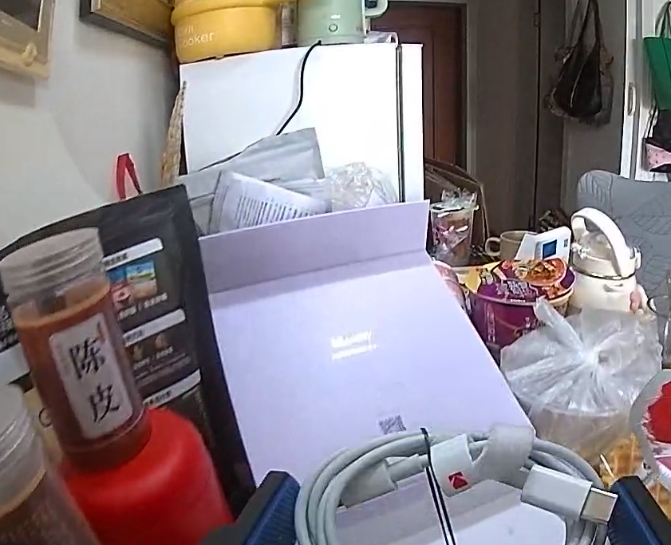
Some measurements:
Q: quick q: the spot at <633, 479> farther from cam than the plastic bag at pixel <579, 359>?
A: No.
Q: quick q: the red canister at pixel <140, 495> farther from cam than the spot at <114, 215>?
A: No.
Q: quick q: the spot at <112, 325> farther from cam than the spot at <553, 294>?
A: No.
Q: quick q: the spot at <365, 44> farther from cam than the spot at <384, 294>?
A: Yes.
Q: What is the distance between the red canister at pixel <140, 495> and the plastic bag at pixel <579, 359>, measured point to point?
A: 354 mm.
